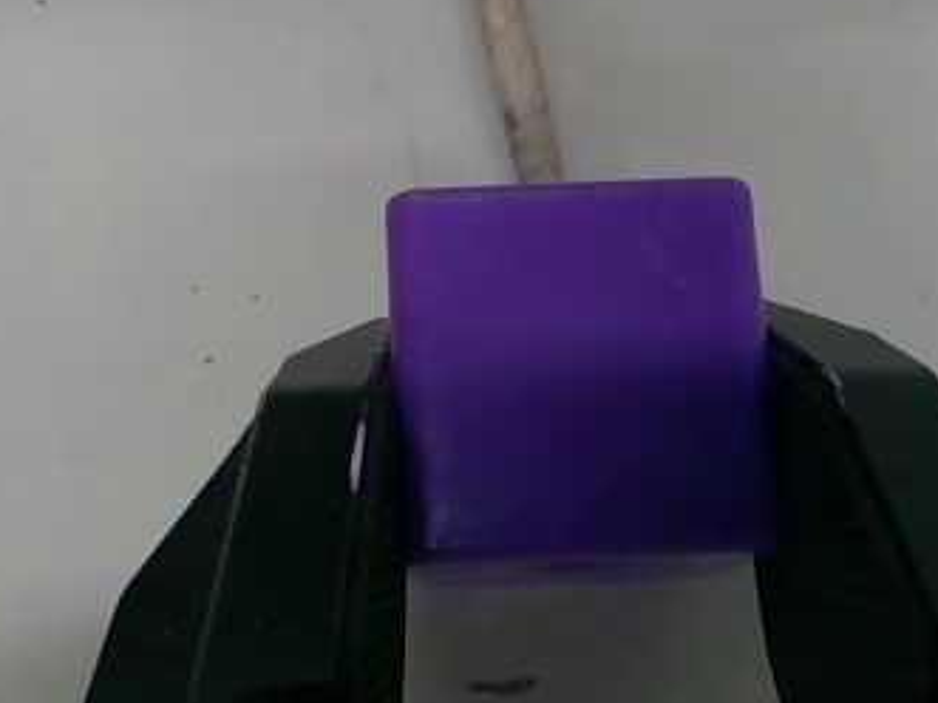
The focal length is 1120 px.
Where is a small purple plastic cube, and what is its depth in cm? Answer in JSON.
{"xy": [576, 364], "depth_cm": 7.9}
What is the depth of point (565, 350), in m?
0.079
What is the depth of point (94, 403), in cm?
10.7
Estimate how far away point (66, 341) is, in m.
0.109
